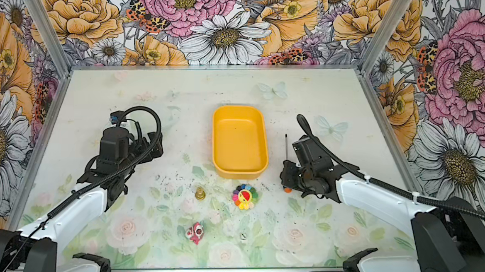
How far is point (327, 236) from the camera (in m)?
0.840
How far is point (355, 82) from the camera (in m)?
1.217
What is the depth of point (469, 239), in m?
0.472
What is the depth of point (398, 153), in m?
1.051
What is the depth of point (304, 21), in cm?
112.1
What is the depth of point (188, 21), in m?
1.114
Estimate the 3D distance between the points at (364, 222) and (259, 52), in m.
0.672
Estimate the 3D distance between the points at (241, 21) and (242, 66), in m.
0.225
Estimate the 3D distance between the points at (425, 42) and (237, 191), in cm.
72.1
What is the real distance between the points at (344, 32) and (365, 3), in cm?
12.4
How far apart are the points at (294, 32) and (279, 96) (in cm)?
24.1
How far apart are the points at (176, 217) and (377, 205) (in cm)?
51.3
